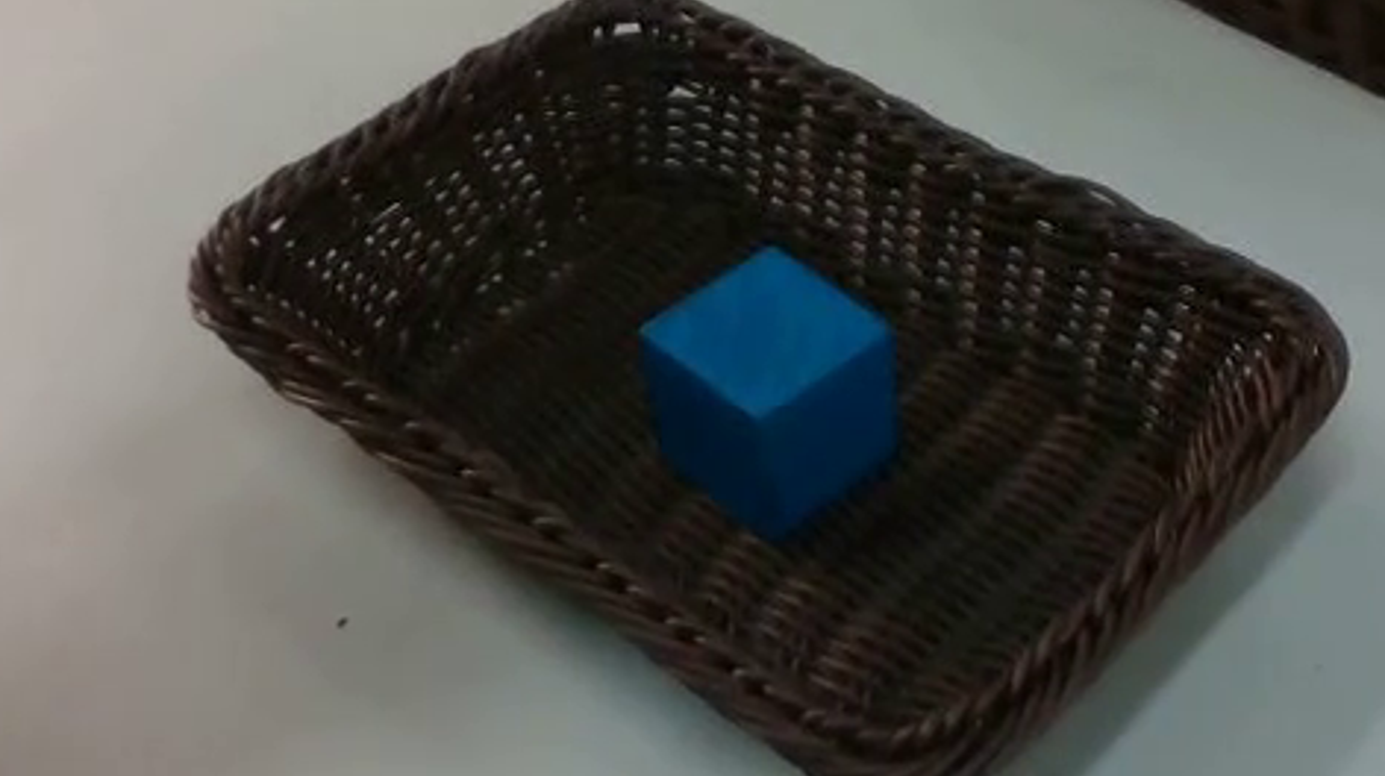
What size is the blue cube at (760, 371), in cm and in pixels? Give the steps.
Physical size ≈ 6.9 cm
Opposite edges: (699, 288), (847, 489)
Size in pixels = sqrt((847 - 699)^2 + (489 - 288)^2) = 250 px
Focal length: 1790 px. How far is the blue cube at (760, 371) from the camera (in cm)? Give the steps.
Depth = focal length * physical size / size in pixels = 1790 * 6.9 / 250 = 49.4 cm
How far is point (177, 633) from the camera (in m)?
0.500
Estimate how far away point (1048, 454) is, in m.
0.511
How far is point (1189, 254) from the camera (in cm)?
48.4
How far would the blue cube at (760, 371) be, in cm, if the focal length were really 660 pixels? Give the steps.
Depth = focal length * physical size / size in pixels = 660 * 6.9 / 250 = 18.2 cm
